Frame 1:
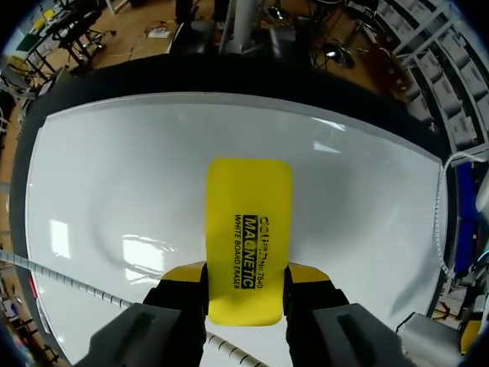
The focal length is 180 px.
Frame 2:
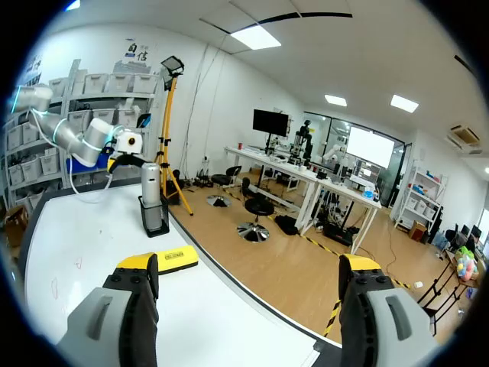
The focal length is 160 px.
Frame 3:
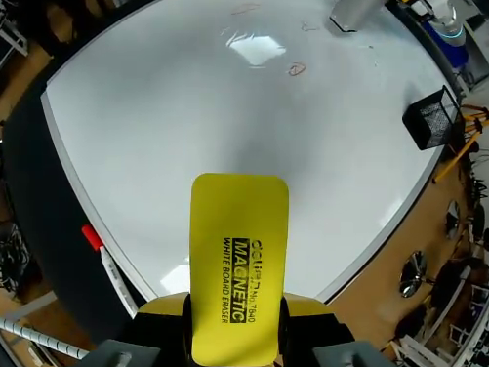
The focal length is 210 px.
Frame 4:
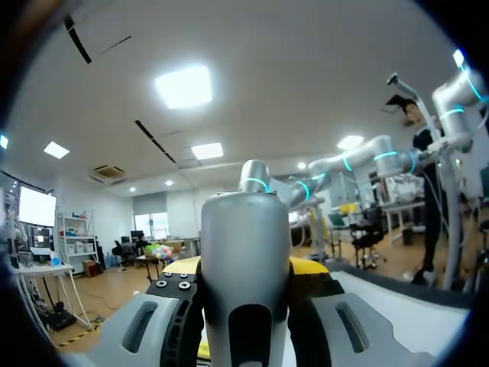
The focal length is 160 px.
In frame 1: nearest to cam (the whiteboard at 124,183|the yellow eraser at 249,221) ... yellow eraser
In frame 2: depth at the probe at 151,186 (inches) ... 13.9
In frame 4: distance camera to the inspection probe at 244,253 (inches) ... 2.8
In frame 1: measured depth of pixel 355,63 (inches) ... 47.5
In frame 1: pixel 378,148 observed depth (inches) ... 7.6
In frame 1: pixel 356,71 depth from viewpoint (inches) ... 46.7
